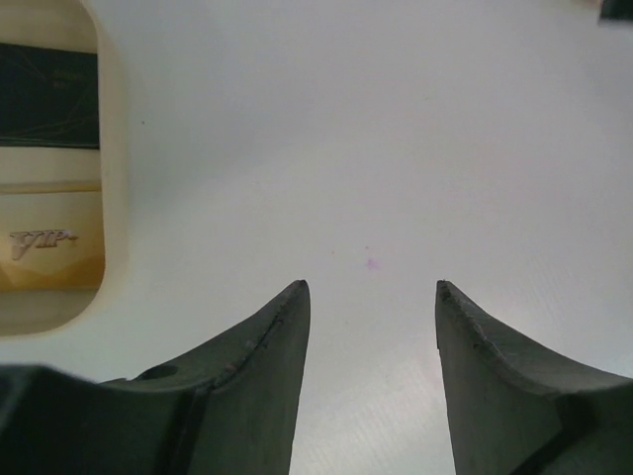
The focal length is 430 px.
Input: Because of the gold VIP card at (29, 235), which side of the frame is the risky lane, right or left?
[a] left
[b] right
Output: [a]
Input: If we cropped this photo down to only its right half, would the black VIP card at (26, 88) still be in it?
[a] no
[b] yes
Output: [a]
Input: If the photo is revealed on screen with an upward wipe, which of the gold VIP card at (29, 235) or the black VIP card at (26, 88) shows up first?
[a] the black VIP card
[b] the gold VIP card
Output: [b]
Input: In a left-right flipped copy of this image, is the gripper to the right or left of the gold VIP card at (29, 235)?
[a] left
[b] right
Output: [a]
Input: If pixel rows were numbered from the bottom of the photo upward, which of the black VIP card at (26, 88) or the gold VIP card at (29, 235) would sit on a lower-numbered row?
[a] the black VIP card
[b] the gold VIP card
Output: [b]
